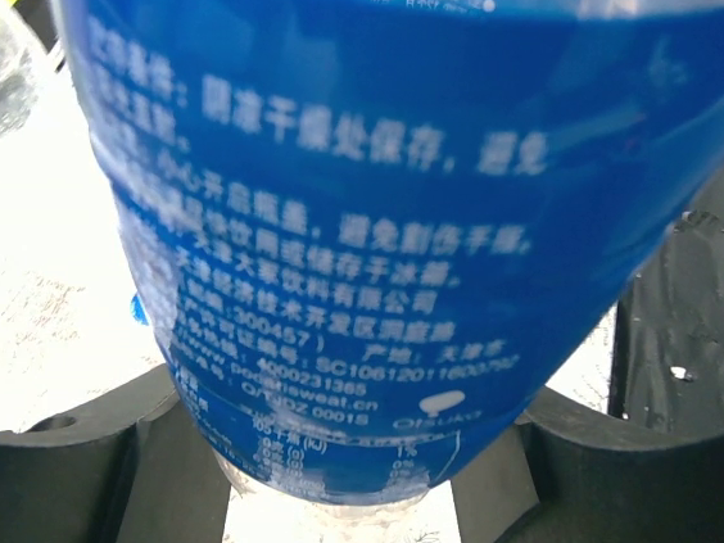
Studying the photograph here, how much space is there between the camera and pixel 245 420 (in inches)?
2.93

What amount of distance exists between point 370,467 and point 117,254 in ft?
0.782

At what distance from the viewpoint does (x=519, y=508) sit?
0.080 metres

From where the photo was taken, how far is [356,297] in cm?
5.3

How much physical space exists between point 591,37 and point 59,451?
65 millimetres

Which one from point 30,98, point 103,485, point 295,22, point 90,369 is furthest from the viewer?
point 30,98

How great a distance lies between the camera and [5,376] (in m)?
0.238

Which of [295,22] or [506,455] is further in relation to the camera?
[506,455]

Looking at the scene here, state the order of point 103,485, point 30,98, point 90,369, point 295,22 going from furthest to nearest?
point 30,98 → point 90,369 → point 103,485 → point 295,22

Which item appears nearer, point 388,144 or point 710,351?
point 388,144

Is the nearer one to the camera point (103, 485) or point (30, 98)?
point (103, 485)

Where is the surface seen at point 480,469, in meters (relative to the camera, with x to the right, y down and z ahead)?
(0.023, 0.038, 0.098)

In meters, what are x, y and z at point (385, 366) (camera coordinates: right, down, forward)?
(0.003, 0.011, 0.060)

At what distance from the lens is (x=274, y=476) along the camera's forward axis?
85mm

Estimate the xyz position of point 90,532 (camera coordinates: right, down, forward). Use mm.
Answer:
(-35, 33, 63)

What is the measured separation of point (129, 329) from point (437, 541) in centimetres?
17.4

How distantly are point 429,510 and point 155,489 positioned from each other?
0.514ft

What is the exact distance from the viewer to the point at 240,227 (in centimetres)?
5.1

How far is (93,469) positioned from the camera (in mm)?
62

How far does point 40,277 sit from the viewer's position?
0.264m

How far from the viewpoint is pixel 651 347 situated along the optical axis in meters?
0.244

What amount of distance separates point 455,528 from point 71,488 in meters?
0.183
